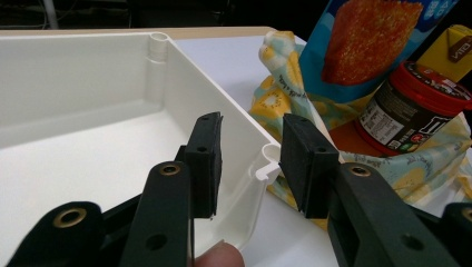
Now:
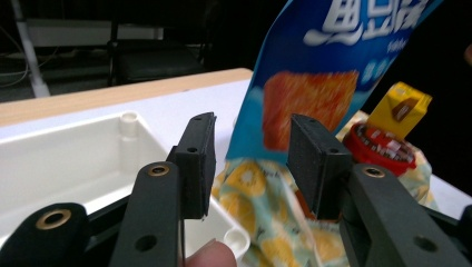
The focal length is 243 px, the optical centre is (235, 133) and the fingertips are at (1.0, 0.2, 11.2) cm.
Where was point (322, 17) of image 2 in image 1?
out of view
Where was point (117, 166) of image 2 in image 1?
[142, 93]
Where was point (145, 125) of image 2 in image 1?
[176, 46]
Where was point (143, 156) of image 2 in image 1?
[171, 83]
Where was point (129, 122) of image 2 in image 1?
[159, 43]
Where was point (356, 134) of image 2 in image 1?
[407, 69]
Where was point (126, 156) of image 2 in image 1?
[153, 82]
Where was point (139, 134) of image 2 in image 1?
[169, 58]
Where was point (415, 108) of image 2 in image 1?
out of view
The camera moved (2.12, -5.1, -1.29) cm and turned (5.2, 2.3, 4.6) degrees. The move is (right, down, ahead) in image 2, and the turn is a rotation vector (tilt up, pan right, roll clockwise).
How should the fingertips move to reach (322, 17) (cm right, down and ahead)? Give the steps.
Match in image 1: out of view, so can't triangulate
Depth ≈ 13.6 cm
Right of the camera = (x - centre x) * depth / focal length = (322 - 235) * 13.6 / 243 = 4.9 cm
Down from the camera = (y - centre y) * depth / focal length = (17 - 133) * 13.6 / 243 = -6.5 cm
Offset = (right, down, depth) - fingertips = (4.9, -6.5, 13.6) - (1.0, 0.2, 11.2) = (3.9, -6.7, 2.4) cm
Between the fingers? no
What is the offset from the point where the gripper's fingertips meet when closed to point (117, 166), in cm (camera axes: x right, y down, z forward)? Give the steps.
Match in image 1: (142, 93)
Lens distortion: small
With the camera's turn undone = (142, 93) rotated by (-5.2, -2.3, -4.6) degrees = (130, 123)
Disparity in y = 123 - 166 = -43 px
Pixels from centre = 123 - 133 = -10 px
Depth = (focal length * move down - pixels from centre * move ahead) / disparity = (243 * (-5.1) - (-10) * (-1.29)) / (-43) = (-1239.3 - 12.9) / (-43) = -1252.2 / (-43) = 29.1 cm
Right of the camera ≈ -14.3 cm
Down from the camera ≈ 3.9 cm
Offset = (right, down, depth) - fingertips = (-14.3, 3.9, 29.1) - (1.0, 0.2, 11.2) = (-15.3, 3.7, 17.9) cm
Between the fingers? no
